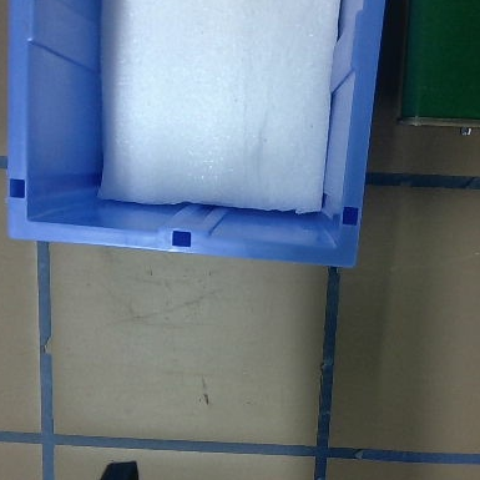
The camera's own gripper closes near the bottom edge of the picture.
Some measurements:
1. The white foam @ (217,52): still ahead of the fingertips after they advance 10 centimeters in the direction they face?
a) Yes
b) No
a) Yes
2. Gripper needs to go left or right to reach the white foam @ (217,52)?
a) right
b) left
b) left
